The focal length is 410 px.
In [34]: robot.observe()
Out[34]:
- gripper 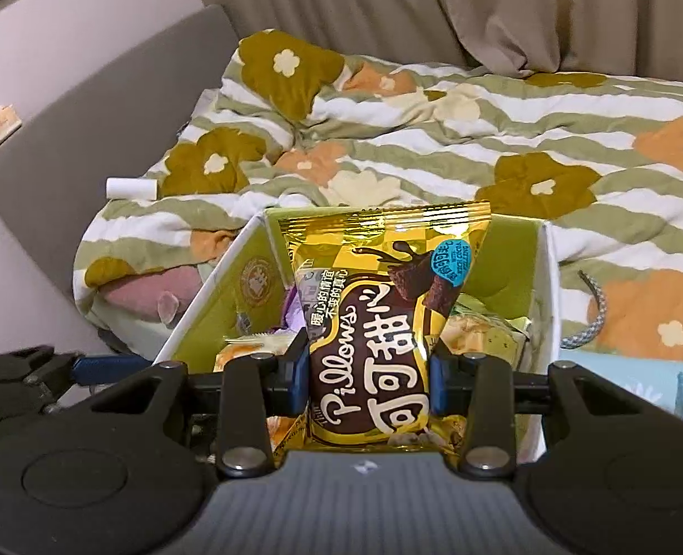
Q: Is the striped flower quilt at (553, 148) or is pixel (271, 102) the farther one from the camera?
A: Pixel (271, 102)
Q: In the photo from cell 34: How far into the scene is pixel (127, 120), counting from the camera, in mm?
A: Approximately 1047 millimeters
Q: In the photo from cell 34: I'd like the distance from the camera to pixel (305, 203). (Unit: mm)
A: Approximately 777 millimeters
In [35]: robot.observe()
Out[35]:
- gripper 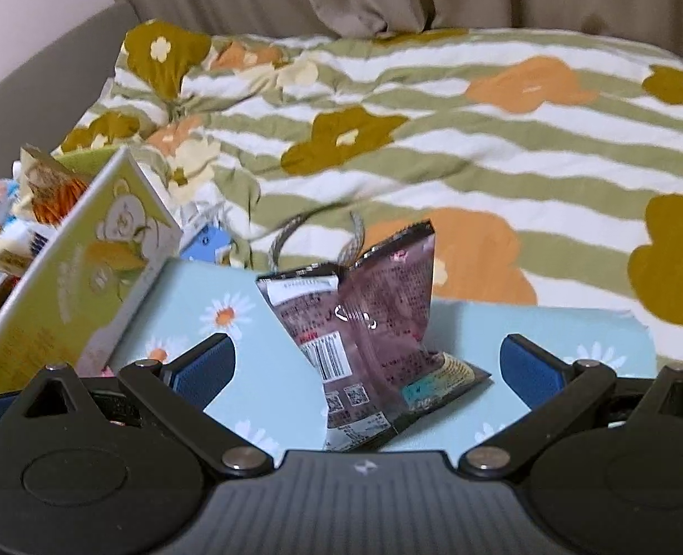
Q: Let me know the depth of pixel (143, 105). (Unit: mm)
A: Approximately 1084 millimeters
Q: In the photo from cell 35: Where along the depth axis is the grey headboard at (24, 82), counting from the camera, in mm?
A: Approximately 974 millimeters
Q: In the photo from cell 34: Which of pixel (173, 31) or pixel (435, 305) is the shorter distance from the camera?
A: Pixel (435, 305)
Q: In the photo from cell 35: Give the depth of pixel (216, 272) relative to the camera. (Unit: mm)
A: Approximately 376 millimeters
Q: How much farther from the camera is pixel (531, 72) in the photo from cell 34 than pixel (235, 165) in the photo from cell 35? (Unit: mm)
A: 197 millimeters
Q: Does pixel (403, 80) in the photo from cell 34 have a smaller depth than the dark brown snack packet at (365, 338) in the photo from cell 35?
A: No
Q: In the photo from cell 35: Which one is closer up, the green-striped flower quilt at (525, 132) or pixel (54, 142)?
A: The green-striped flower quilt at (525, 132)
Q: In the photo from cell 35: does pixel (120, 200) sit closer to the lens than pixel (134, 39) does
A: Yes
